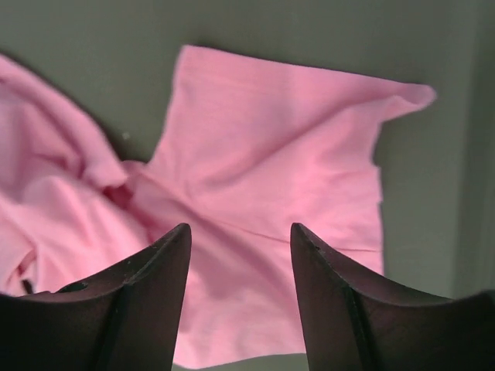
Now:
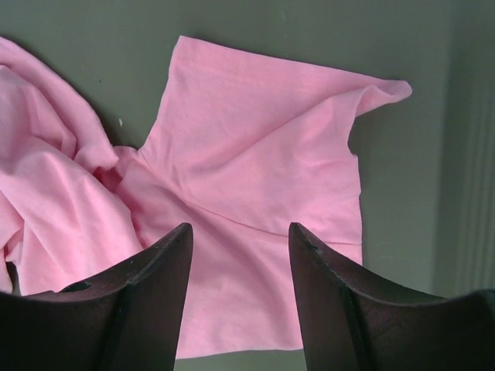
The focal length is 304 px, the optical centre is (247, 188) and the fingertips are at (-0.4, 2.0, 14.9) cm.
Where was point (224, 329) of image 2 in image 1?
[248, 338]
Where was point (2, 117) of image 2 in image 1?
[3, 140]
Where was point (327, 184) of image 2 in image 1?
[346, 193]
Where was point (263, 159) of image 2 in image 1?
[279, 170]
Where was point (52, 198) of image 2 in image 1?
[64, 222]
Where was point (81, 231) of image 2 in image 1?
[95, 250]
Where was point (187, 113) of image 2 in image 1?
[196, 124]
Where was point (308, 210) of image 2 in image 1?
[326, 218]
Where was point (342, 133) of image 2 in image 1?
[362, 142]
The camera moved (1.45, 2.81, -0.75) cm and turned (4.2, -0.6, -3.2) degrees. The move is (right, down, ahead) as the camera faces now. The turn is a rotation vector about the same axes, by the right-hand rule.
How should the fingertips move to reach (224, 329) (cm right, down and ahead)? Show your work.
In image 1: (248, 338)
Lens distortion: small
Without the rotation = (248, 338) rotated by (-4.2, 0.6, 3.2) degrees = (242, 367)
Shift in y = 367 - 329 = 38 px
Pixels from centre = 367 - 188 = 179 px
Depth = (focal length · move down - pixels from centre · move ahead) / shift = (304 · 2.81 - 179 · (-0.75)) / 38 = (854.24 - (-134.25)) / 38 = 988.49 / 38 = 26.0 cm
Right of the camera = (x - centre x) · depth / focal length = (224 - 247) · 26.0 / 304 = -2.0 cm
Down from the camera = (y - centre y) · depth / focal length = (329 - 188) · 26.0 / 304 = 12.1 cm
Offset = (right, down, depth) - fingertips = (-2.0, 12.1, 26.0) - (-0.4, 2.0, 14.9) = (-1.6, 10.1, 11.1) cm
Between the fingers? no
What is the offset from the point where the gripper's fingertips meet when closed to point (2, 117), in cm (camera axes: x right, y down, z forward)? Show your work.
In image 1: (3, 140)
Lens distortion: small
Without the rotation = (3, 140) rotated by (-4.2, 0.6, 3.2) degrees = (13, 150)
Shift in y = 150 - 117 = 33 px
Pixels from centre = 150 - 188 = -38 px
Depth = (focal length · move down - pixels from centre · move ahead) / shift = (304 · 2.81 - (-38) · (-0.75)) / 33 = (854.24 - 28.5) / 33 = 825.74 / 33 = 25.0 cm
Right of the camera ≈ -20.4 cm
Down from the camera ≈ -5.9 cm
Offset = (right, down, depth) - fingertips = (-20.4, -5.9, 25.0) - (-0.4, 2.0, 14.9) = (-20.0, -7.9, 10.1) cm
Between the fingers? no
